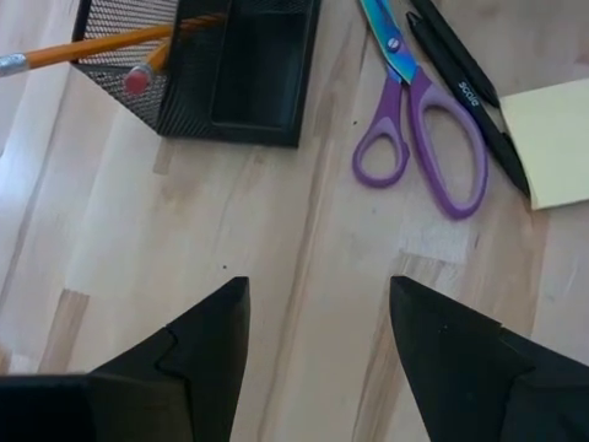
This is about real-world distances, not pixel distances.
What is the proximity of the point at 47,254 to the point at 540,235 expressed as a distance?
33.6 centimetres

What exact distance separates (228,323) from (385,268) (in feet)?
0.612

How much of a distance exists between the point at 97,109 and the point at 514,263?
313 millimetres

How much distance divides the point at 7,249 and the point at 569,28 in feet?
1.393

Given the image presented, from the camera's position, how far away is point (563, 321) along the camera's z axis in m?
0.233

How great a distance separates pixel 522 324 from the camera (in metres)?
0.236

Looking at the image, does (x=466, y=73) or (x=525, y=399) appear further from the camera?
(x=466, y=73)

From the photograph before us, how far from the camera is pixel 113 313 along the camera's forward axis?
274 millimetres

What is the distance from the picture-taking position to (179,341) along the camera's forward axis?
6.8 centimetres

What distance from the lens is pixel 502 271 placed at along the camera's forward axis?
0.242m

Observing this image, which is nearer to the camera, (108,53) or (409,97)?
(108,53)

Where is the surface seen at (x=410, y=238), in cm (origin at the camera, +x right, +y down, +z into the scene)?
(7.3, 1.1, 25.3)

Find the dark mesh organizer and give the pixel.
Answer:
(220,68)

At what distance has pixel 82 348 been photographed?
274 mm

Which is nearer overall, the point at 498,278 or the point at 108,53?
the point at 108,53

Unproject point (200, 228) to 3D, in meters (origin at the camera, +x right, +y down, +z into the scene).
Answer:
(-0.065, 0.006, 0.275)

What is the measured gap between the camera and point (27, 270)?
28.9 cm

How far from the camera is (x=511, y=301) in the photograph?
23.9 cm
